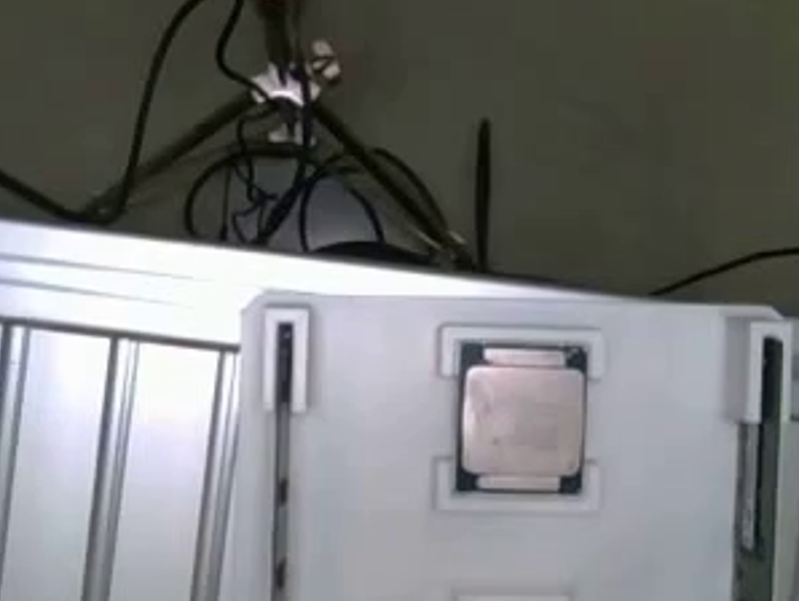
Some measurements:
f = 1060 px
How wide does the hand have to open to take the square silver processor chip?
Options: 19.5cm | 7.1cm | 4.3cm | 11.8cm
4.3cm
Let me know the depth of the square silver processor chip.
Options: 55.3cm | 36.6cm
36.6cm
